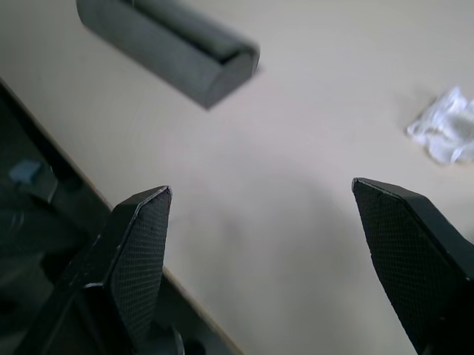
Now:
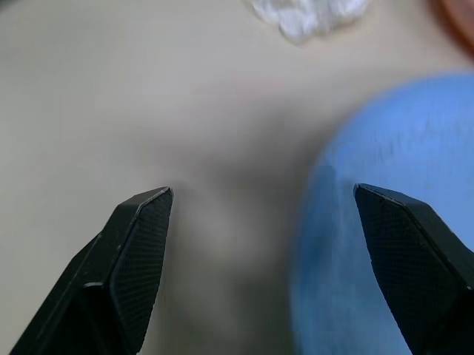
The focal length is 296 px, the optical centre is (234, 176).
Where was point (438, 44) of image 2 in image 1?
out of view
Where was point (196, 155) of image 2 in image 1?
hidden
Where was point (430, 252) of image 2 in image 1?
on the gripper
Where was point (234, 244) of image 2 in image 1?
hidden
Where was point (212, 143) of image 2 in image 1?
hidden
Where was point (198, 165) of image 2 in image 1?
hidden
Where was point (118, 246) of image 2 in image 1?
on the gripper
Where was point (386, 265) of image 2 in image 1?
on the gripper
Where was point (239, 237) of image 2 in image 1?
hidden
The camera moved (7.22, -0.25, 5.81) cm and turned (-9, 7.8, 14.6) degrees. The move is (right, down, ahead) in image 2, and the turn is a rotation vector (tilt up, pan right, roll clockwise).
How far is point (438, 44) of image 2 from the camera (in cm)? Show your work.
In image 1: out of view, so can't triangulate
Depth by eye ≈ 16.8 cm
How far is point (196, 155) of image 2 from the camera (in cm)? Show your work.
In image 1: hidden, so can't triangulate
Depth by eye ≈ 12.7 cm
